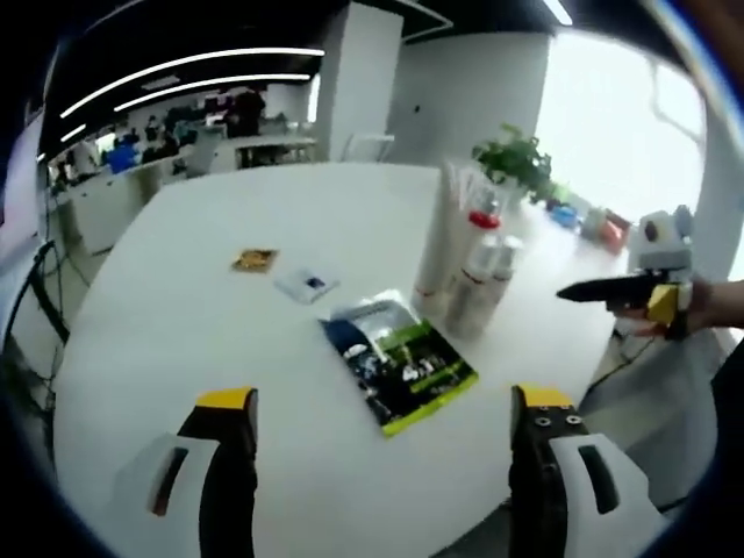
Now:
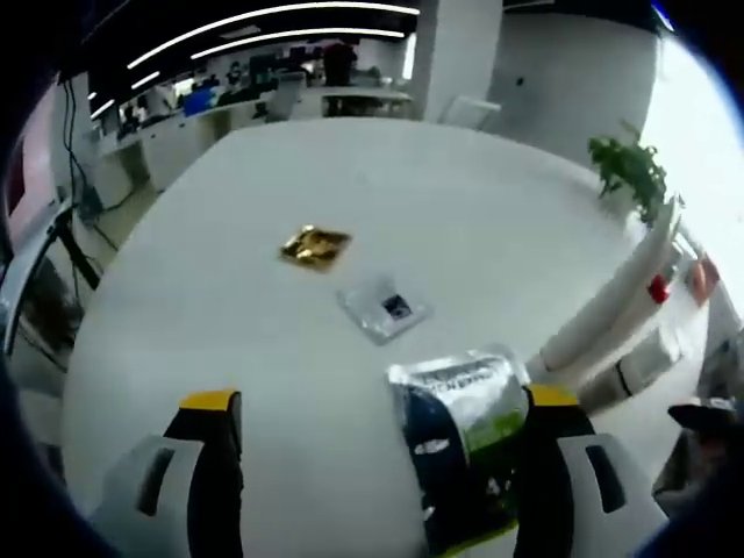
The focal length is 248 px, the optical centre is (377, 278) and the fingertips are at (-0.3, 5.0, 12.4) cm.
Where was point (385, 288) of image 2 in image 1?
[305, 274]
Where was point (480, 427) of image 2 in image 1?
[385, 336]
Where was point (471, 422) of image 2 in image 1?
[378, 334]
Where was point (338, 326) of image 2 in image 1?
[279, 299]
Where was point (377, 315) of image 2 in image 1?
[303, 289]
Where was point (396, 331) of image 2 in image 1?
[318, 295]
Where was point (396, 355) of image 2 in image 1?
[319, 308]
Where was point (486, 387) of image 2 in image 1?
[383, 315]
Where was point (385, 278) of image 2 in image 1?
[305, 269]
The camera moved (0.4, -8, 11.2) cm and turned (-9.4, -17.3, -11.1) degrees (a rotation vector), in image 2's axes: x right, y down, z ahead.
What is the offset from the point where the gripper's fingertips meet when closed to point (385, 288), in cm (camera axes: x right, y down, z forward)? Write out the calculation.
Same point in image 1: (305, 274)
Lens distortion: small
With the camera's turn undone = (305, 274) rotated by (9.4, 17.3, 11.1) degrees = (387, 227)
Disparity in y = 227 − 288 = -61 px
Pixels from centre = 227 − 278 = -51 px
Depth = (focal length × move down − pixels from centre × move ahead) ÷ disparity = (248 × (-8) − (-51) × 11.2) ÷ (-61) = (-1984 − (-571.2)) ÷ (-61) = -1412.8 ÷ (-61) = 23.2 cm
Right of the camera = (x − centre x) × depth ÷ focal length = (385 − 377) × 23.2 ÷ 248 = 0.7 cm
Down from the camera = (y − centre y) × depth ÷ focal length = (288 − 278) × 23.2 ÷ 248 = 0.9 cm
From the fingertips = (right, down, depth) − fingertips = (0.7, 0.9, 23.2) − (-0.3, 5.0, 12.4) = (1.0, -4.1, 10.8) cm
Is that point where the fingertips would close? no
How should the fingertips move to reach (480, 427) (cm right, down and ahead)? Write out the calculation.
Same point in image 1: (385, 336)
Lens distortion: too large to triangulate
Estimated depth ≈ 14.6 cm
Right of the camera ≈ 7.5 cm
Down from the camera ≈ 10.9 cm
From the fingertips = (right, down, depth) − fingertips = (7.5, 10.9, 14.6) − (-0.3, 5.0, 12.4) = (7.8, 5.9, 2.2) cm
Is that point where the fingertips would close? no
